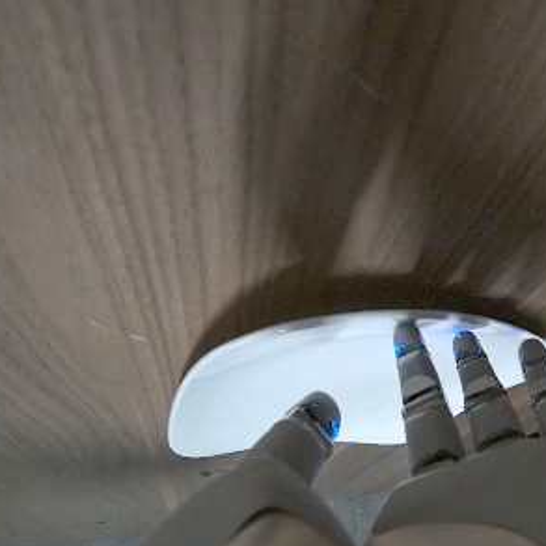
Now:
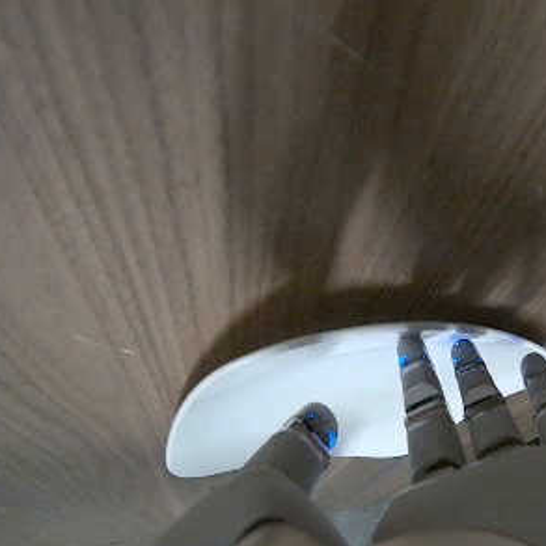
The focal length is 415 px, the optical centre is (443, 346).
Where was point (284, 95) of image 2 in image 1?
[304, 120]
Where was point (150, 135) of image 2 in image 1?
[181, 148]
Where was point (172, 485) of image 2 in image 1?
[166, 468]
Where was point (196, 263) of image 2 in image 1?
[211, 261]
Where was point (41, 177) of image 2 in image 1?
[79, 180]
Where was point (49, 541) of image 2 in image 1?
[38, 517]
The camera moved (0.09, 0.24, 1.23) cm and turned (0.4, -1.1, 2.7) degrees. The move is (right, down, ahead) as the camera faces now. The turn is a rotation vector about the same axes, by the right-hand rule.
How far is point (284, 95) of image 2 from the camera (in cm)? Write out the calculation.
Match in image 1: (304, 120)
Lens distortion: small, but non-square pixels can throw off triangulation
Depth by eye ~ 10.0 cm
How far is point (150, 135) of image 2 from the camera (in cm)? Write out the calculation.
Match in image 1: (181, 148)
Lens distortion: small, but non-square pixels can throw off triangulation
Depth by eye ~ 10.0 cm
